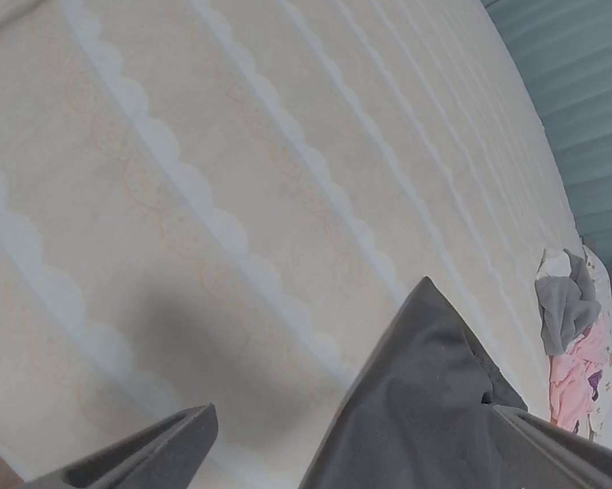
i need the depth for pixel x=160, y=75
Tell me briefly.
Around 145 millimetres.
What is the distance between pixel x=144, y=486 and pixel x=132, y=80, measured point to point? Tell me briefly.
roughly 170 millimetres
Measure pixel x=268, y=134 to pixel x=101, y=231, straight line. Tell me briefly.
They're about 106 millimetres apart.
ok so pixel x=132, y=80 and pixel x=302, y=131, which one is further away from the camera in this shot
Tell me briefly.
Pixel x=302, y=131, it's more distant.
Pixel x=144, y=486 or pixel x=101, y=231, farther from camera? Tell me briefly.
I'd go with pixel x=101, y=231.
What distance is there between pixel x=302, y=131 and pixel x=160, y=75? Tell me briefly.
~91 millimetres
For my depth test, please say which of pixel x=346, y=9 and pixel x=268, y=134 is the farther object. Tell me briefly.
Farther: pixel x=346, y=9
